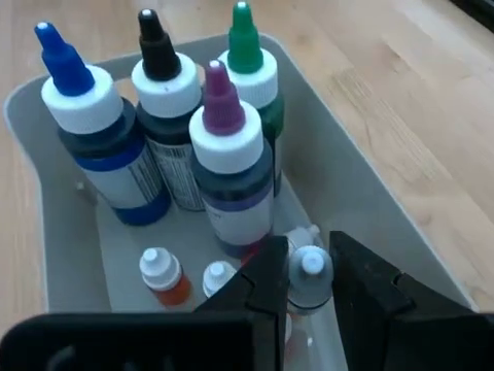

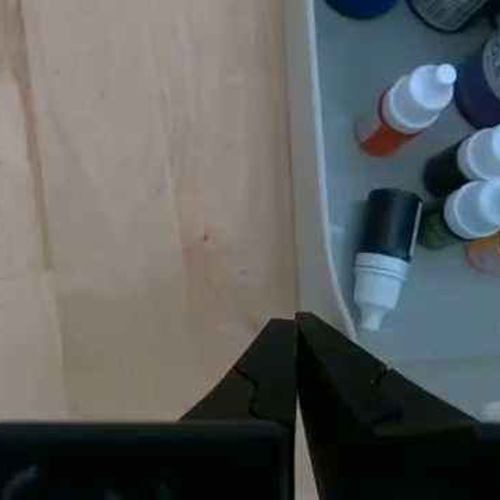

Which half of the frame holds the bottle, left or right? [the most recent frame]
Right.
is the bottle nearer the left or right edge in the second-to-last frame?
Left.
